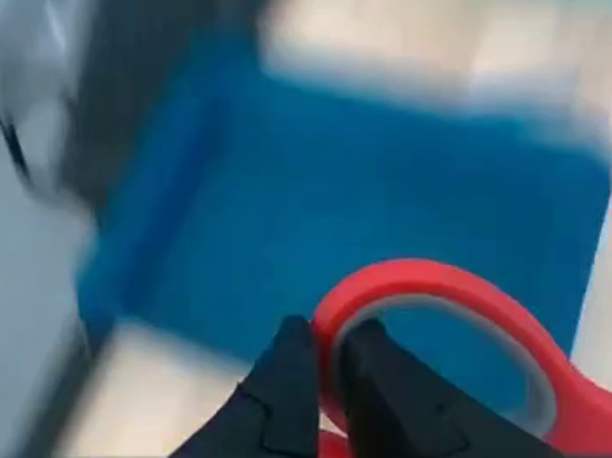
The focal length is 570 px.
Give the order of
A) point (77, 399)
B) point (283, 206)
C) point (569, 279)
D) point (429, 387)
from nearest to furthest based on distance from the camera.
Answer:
1. point (429, 387)
2. point (569, 279)
3. point (77, 399)
4. point (283, 206)

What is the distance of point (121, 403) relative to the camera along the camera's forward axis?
343 mm

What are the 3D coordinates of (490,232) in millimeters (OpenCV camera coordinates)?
(116, 2, 360)

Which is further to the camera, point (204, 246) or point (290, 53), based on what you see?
point (290, 53)

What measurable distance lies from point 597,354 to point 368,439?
295mm

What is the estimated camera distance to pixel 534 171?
34.9cm

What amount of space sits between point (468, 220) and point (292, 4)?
0.226 m

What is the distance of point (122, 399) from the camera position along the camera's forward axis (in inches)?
13.54

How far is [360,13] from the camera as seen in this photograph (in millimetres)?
443

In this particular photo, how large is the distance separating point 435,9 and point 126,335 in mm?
327

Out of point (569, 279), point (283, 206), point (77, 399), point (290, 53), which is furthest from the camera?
point (290, 53)

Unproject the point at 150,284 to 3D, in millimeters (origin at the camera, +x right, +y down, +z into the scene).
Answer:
(-103, 37, 368)

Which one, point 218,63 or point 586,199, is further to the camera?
point 218,63

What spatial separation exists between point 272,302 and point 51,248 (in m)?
1.162

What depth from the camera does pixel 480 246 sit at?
14.09 inches

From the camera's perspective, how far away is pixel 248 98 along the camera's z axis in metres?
0.383

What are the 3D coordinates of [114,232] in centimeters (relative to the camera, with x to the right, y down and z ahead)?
(-11.2, 0.2, 32.4)

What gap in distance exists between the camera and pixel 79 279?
1.004ft

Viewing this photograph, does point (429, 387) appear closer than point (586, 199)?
Yes

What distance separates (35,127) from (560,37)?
47.71 inches

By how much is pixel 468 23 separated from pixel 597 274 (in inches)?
8.07

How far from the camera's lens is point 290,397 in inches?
2.81

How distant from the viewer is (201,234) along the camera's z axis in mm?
379
